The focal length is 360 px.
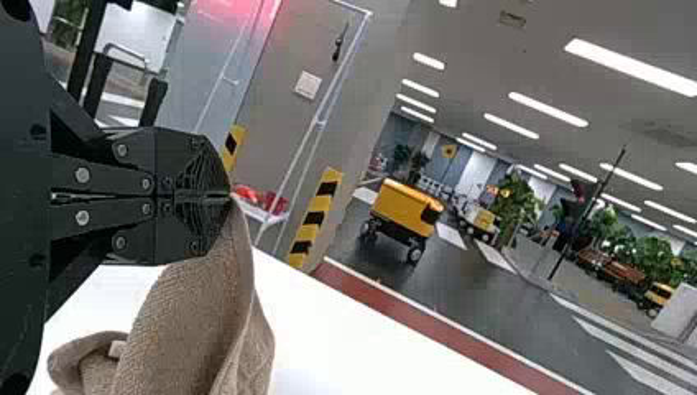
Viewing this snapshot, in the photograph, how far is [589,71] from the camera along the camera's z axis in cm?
381.5

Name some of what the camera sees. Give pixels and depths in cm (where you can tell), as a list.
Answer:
- small pale tag (117, 349)
- yellow cart (405, 211): 392.9 cm

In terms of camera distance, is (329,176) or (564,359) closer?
(329,176)

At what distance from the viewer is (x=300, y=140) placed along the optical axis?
2007 mm

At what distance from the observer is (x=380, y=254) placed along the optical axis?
153.85 inches

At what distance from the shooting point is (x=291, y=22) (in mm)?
1968

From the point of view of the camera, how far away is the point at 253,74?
2054 mm

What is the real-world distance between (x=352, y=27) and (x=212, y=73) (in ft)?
2.839

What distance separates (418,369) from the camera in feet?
1.373

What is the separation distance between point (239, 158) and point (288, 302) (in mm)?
1782

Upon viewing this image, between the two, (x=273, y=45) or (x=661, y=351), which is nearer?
(x=273, y=45)

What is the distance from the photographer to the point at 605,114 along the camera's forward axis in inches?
188.28

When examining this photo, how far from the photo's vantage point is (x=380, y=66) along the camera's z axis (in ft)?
6.153

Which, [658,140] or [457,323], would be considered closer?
[457,323]

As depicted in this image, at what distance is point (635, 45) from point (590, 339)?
10.349ft

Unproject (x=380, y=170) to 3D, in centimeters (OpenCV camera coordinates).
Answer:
(61.3, -49.4, 688.1)

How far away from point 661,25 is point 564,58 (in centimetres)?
118.6

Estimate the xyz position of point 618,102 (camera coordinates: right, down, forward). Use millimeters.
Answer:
(3255, -1122, 4245)
